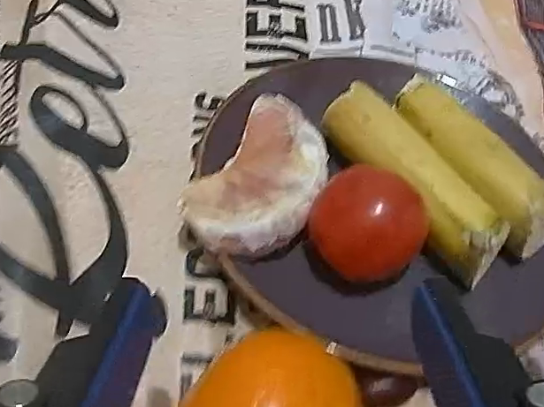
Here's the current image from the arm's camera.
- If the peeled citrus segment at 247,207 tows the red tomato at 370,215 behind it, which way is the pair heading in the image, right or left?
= left
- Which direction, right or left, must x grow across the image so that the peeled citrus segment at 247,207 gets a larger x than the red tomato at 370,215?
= left
